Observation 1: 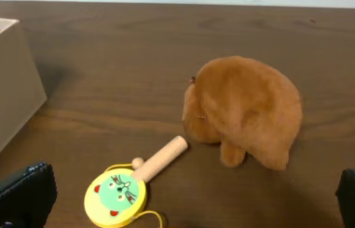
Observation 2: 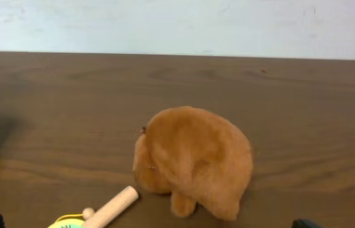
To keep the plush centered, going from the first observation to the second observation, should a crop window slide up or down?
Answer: Down
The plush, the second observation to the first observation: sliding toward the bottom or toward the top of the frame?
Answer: Toward the top
